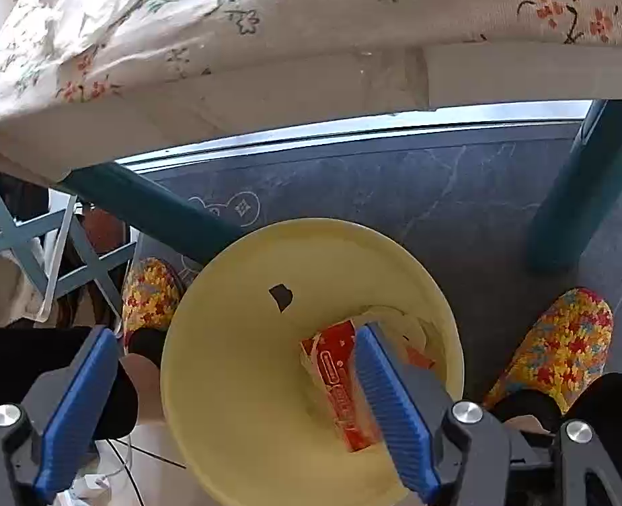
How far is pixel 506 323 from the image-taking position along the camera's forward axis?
0.450 metres

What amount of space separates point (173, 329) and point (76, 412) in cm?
23.3

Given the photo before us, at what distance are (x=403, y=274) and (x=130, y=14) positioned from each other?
0.732 ft

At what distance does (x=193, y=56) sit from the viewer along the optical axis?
138 mm

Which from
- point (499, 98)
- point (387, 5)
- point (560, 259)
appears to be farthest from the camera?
point (560, 259)

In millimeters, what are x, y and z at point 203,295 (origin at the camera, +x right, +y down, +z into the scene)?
(-83, 33, 313)

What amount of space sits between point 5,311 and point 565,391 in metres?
0.711

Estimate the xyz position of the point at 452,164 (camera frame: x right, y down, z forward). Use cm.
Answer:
(19.3, -11.4, 52.7)

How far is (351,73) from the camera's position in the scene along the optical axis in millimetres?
160

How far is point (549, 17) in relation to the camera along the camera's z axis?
0.321 feet

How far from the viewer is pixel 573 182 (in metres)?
0.276

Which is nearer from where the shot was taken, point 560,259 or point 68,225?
point 560,259

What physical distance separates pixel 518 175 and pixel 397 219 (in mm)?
177

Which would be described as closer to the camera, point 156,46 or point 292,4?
point 292,4

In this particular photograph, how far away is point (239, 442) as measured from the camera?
1.079 ft

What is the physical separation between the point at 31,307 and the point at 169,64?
51.4 centimetres

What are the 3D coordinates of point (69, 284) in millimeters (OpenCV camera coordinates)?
(-347, 51, 527)

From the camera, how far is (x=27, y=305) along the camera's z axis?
491 millimetres

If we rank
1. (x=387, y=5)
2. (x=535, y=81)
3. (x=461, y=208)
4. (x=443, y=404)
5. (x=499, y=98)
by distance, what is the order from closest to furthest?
1. (x=443, y=404)
2. (x=387, y=5)
3. (x=535, y=81)
4. (x=499, y=98)
5. (x=461, y=208)

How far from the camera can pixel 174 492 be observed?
1.704 ft

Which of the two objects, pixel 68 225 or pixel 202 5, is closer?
pixel 202 5

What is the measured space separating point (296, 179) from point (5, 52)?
43.7 centimetres

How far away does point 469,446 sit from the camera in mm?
71
